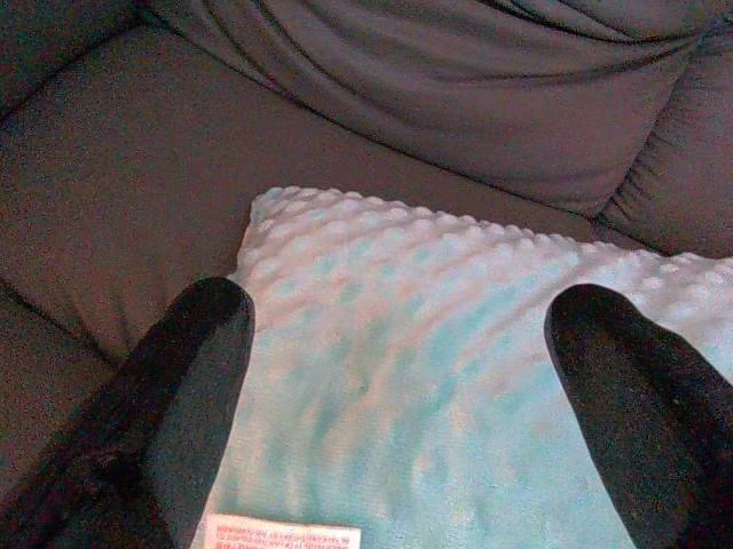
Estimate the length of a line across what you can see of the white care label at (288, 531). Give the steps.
Actual size ≈ 4.7 cm
Opposite edges: (206, 531), (360, 531)
Apparent size = 360 - 206 = 154 px
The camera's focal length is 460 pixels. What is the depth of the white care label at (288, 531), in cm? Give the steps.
Distance from the camera = focal length × actual size / apparent size = 460 × 4.7 / 154 = 14.0 cm
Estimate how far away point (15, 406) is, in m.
0.201
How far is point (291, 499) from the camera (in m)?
0.152
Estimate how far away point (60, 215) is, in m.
0.251
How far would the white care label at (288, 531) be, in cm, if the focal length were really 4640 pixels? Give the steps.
Distance from the camera = focal length × actual size / apparent size = 4640 × 4.7 / 154 = 141.6 cm
